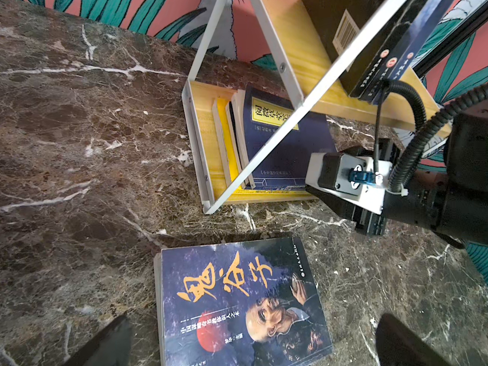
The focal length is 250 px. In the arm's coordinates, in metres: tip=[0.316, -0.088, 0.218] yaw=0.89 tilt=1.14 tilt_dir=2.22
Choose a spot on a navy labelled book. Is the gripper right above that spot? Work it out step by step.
Navy labelled book: at (280, 172)
Where the gripper would land: (153, 357)
Offset right in the image ≈ 0.111 m
Offset up in the image ≈ 0.194 m
Image right, in the arm's axes = (cos(yaw), sin(yaw)) = (cos(0.89), sin(0.89)) = (0.629, 0.777)
Image up, in the arm's axes = (-sin(yaw), cos(yaw)) = (-0.777, 0.629)
Move = offset right × image right + offset up × image up = 0.111 × (0.629, 0.777) + 0.194 × (-0.777, 0.629) = (-0.081, 0.208) m
Target = tip + move = (0.316, -0.088) + (-0.081, 0.208) = (0.235, 0.120) m
Distance to move = √((-0.081)² + 0.208²) = 0.223 m
Lined up (within 0.02 m)? 0.223 ≥ 0.02, so no
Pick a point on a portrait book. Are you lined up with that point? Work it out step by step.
Portrait book: at (243, 330)
Where the gripper would land: (153, 357)
Offset right in the image ≈ 0.089 m
Offset up in the image ≈ 0.023 m
Image right, in the arm's axes = (cos(yaw), sin(yaw)) = (cos(0.89), sin(0.89)) = (0.629, 0.777)
Image up, in the arm's axes = (-sin(yaw), cos(yaw)) = (-0.777, 0.629)
Move = offset right × image right + offset up × image up = 0.089 × (0.629, 0.777) + 0.023 × (-0.777, 0.629) = (0.038, 0.084) m
Target = tip + move = (0.316, -0.088) + (0.038, 0.084) = (0.354, -0.004) m
Distance to move = √(0.038² + 0.084²) = 0.092 m
Lined up (within 0.02 m)? 0.092 ≥ 0.02, so no
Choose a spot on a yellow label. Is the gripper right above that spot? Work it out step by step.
Yellow label: at (268, 112)
Where the gripper would land: (153, 357)
Offset right in the image ≈ 0.084 m
Offset up in the image ≈ 0.270 m
Image right, in the arm's axes = (cos(yaw), sin(yaw)) = (cos(0.89), sin(0.89)) = (0.629, 0.777)
Image up, in the arm's axes = (-sin(yaw), cos(yaw)) = (-0.777, 0.629)
Move = offset right × image right + offset up × image up = 0.084 × (0.629, 0.777) + 0.270 × (-0.777, 0.629) = (-0.157, 0.235) m
Target = tip + move = (0.316, -0.088) + (-0.157, 0.235) = (0.159, 0.147) m
Distance to move = √((-0.157)² + 0.235²) = 0.283 m
Lined up (within 0.02 m)? 0.283 ≥ 0.02, so no
